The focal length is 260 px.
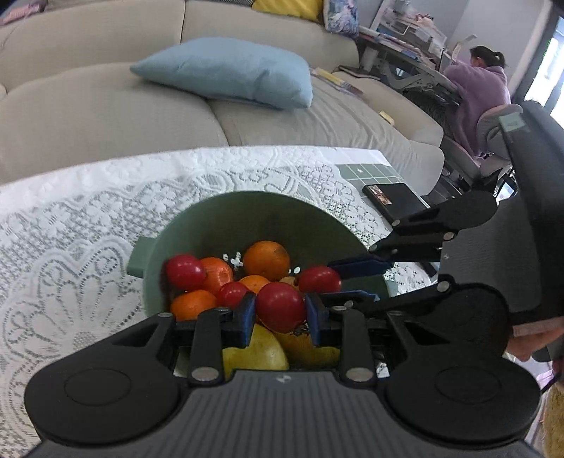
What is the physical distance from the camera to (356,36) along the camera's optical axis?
114.9 centimetres

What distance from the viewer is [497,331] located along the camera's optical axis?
0.268 feet

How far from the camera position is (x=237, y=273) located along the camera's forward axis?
27.5 centimetres

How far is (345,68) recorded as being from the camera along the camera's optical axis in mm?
1175

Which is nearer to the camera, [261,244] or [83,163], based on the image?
[261,244]

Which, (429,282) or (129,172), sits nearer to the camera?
(129,172)

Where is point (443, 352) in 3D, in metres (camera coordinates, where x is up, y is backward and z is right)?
(-0.035, -0.061, 0.047)

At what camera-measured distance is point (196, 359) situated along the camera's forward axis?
0.07m

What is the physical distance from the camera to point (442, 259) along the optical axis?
0.434 feet

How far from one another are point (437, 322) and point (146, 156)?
0.42 meters

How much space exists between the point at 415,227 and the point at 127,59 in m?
1.06

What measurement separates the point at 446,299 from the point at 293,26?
4.299 feet

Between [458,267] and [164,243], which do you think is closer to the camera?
[458,267]

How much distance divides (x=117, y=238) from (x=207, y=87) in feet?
1.46

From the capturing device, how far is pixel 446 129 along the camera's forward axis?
1.22m

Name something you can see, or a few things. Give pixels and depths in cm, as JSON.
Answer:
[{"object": "yellow pear", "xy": [256, 349], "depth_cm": 17.2}, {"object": "green colander bowl", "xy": [247, 211], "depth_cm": 25.3}, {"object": "blue cushion", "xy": [229, 70], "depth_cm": 50.5}, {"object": "red tomato", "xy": [280, 307], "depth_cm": 14.0}, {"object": "beige sofa", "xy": [106, 106], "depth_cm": 41.4}, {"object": "black box", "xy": [395, 203], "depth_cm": 46.2}]

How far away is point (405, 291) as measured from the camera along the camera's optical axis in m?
0.34

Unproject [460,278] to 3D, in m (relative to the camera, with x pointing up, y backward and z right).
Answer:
(-0.023, -0.115, 0.093)
